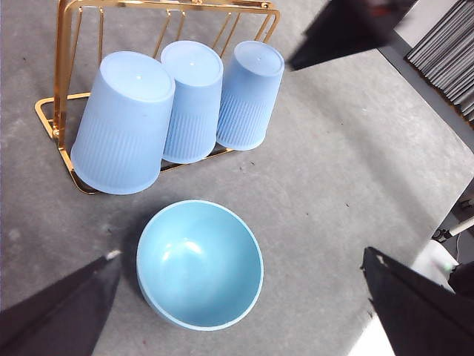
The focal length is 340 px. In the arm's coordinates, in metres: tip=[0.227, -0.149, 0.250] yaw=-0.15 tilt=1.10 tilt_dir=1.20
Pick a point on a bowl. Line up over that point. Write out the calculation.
Bowl: pixel (201, 262)
Spot straight below the gripper: below the picture
Error right in the picture ≈ 0.040 m
Error up in the picture ≈ 0.103 m
Picture right, in the arm's axes = (cos(yaw), sin(yaw)) = (cos(-0.15), sin(-0.15)) = (0.989, -0.149)
Picture up, in the arm's axes = (-sin(yaw), cos(yaw)) = (0.149, 0.989)
Move = error right · picture right + error up · picture up = 0.040 · (0.989, -0.149) + 0.103 · (0.149, 0.989) = (0.055, 0.096) m
Target = tip + move = (0.227, -0.149) + (0.055, 0.096) = (0.282, -0.053) m
Length of the move = √(0.055² + 0.096²) = 0.111 m
Lined up to begin with (within 0.02 m)? 0.111 ≥ 0.02, so no
